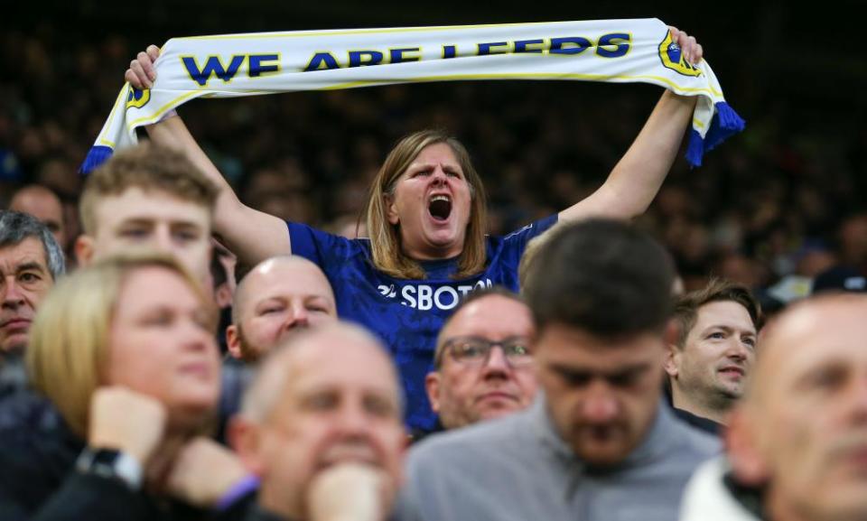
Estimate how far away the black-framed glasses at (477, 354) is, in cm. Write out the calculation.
Endpoints: (438, 352), (530, 352)
Physical size ≈ 24.5 cm
Size in the image = 530 − 438 = 92 px
Focal length ≈ 2760 px
Distance from the camera = focal length × physical size / size in the image = 2760 × 24.5 / 92 = 735.0 cm
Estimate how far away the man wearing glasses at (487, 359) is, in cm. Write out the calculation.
Endpoints: (482, 290), (482, 421)
Physical size ≈ 34.8 cm
Size in the image = 421 − 290 = 131 px
Distance from the camera = focal length × physical size / size in the image = 2760 × 34.8 / 131 = 733.2 cm
